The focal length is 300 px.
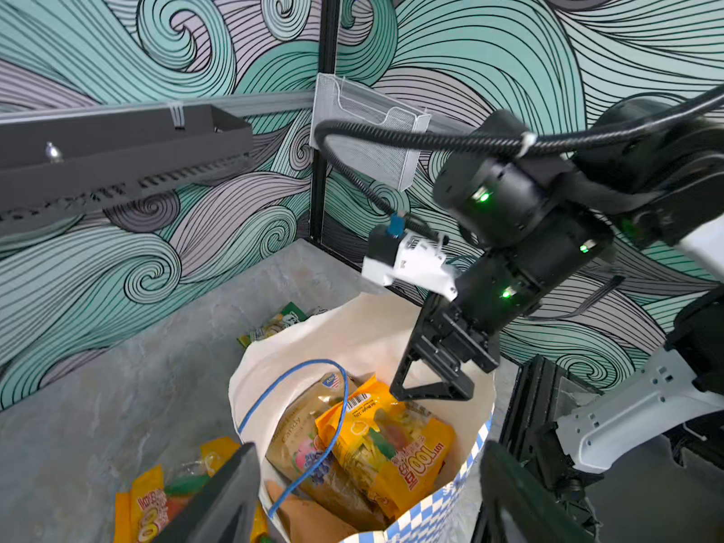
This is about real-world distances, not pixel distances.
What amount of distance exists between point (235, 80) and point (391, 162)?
0.342 m

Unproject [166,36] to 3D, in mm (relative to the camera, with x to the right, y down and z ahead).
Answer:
(-306, -345, 496)

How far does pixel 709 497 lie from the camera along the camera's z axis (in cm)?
55.3

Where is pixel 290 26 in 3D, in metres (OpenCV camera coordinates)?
(-0.148, -0.480, 0.654)

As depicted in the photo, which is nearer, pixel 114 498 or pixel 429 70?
pixel 114 498

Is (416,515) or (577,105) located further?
(577,105)

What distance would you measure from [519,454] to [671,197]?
538 millimetres

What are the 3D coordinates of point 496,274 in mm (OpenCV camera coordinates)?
(106, 3, 237)

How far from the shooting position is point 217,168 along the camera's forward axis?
498 mm

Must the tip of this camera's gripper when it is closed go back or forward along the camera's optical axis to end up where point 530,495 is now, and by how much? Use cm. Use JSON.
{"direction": "back", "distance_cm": 2.5}

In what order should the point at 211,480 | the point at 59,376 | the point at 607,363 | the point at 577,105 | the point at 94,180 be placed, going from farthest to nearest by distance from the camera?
the point at 607,363, the point at 59,376, the point at 577,105, the point at 94,180, the point at 211,480

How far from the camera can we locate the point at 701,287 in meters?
0.529

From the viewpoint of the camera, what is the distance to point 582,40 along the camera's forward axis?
494 millimetres

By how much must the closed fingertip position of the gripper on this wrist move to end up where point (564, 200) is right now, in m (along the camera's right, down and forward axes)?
(0.130, -0.096, 0.102)

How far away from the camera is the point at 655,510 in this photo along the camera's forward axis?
52.3 cm

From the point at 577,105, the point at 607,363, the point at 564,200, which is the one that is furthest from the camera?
the point at 607,363

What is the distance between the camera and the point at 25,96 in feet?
1.328

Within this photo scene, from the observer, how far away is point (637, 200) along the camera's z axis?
180 millimetres

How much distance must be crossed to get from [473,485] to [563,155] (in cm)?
53.2

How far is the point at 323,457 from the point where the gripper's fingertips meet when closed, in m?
0.385

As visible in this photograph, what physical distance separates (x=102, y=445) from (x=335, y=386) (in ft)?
1.233

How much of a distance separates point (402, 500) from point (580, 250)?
0.321 metres

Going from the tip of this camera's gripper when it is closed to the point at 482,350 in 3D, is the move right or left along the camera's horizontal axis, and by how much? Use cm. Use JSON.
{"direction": "right", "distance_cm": 9.4}

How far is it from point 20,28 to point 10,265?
29.9cm

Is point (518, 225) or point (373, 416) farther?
point (373, 416)

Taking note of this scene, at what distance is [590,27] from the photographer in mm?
483

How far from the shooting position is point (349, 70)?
0.748m
